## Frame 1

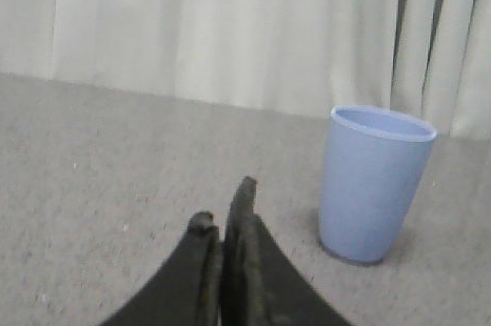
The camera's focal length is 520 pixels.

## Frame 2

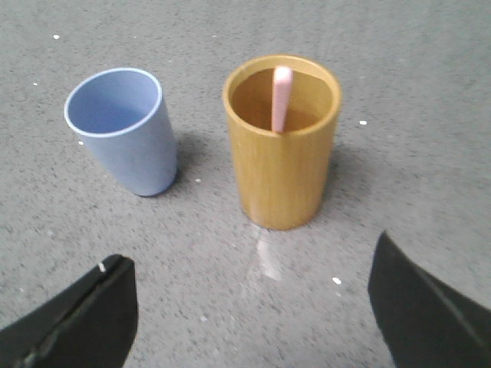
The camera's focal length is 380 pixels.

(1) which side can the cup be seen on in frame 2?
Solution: Left.
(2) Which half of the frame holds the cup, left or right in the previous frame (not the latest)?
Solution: Right.
